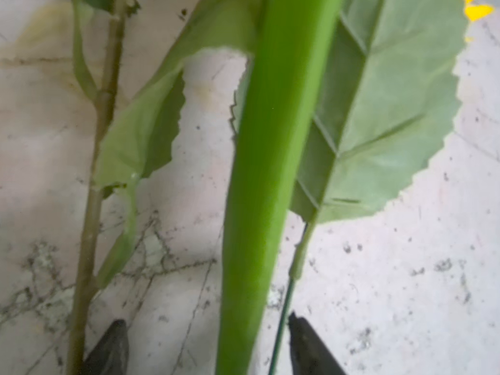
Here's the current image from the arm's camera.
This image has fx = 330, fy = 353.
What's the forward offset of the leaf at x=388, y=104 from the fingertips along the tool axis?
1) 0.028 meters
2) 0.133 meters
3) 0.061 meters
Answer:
1) 0.028 meters
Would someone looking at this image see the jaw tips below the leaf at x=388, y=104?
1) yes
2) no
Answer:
1) yes
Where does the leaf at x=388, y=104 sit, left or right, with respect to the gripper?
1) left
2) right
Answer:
2) right
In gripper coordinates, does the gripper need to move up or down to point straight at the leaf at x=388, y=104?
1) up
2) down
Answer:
1) up
